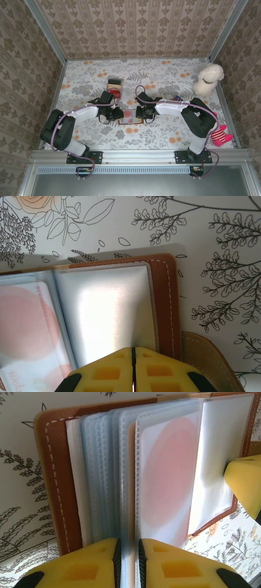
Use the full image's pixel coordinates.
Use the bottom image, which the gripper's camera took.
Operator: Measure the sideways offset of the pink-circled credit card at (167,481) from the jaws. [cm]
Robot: Right: 1.8 cm.
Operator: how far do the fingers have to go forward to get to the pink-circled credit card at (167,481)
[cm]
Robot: 2.1 cm.
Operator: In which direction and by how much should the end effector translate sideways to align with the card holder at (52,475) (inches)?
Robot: Left: 1.2 in.
